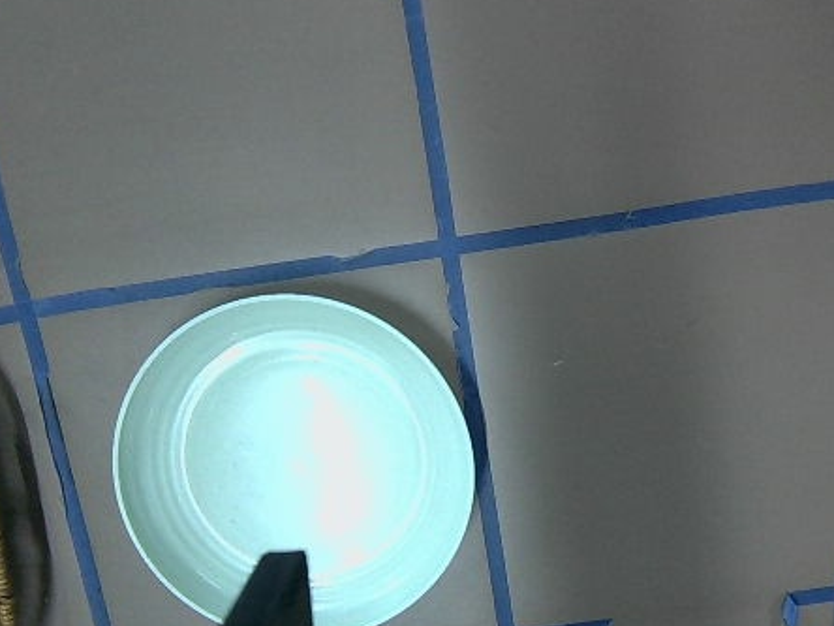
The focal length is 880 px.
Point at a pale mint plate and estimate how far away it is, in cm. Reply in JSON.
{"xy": [288, 423], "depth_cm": 49.4}
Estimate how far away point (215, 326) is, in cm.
47.0
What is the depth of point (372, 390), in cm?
48.9
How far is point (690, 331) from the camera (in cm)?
49.1
